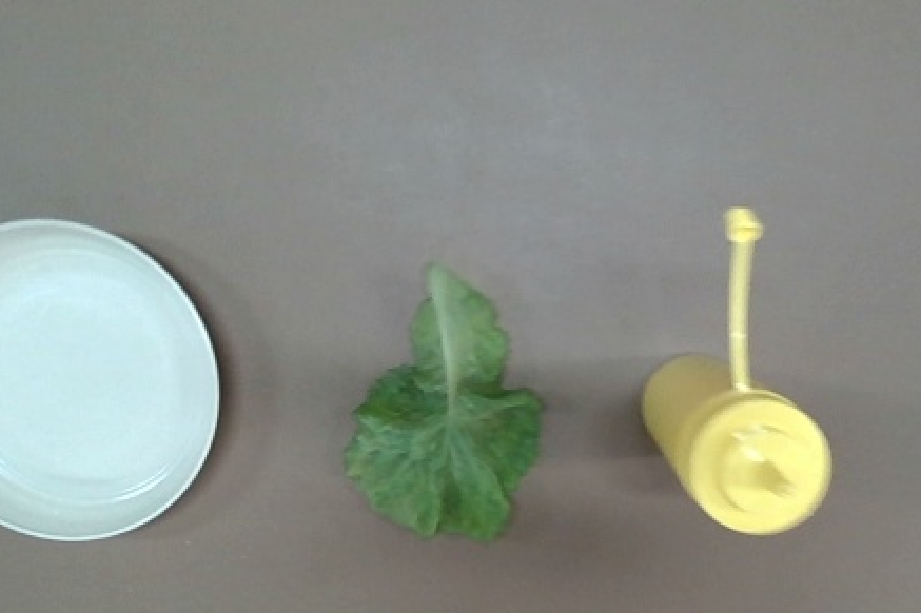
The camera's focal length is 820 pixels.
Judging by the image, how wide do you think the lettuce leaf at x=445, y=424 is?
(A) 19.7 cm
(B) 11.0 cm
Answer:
B
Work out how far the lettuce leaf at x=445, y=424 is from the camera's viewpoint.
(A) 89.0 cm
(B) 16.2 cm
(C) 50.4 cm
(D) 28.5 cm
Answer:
C
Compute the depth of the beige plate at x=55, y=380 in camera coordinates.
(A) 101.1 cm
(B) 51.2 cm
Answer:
B
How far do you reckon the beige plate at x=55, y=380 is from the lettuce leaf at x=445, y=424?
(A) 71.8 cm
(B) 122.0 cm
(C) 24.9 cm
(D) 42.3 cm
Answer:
C
